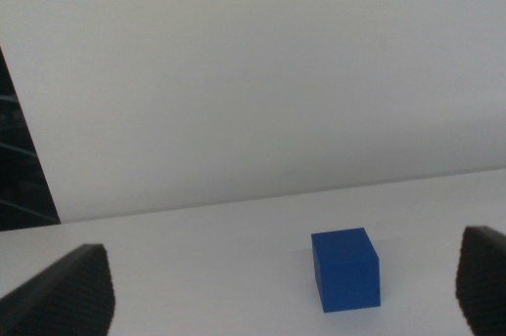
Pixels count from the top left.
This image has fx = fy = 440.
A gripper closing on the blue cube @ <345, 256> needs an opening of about 5.2cm.
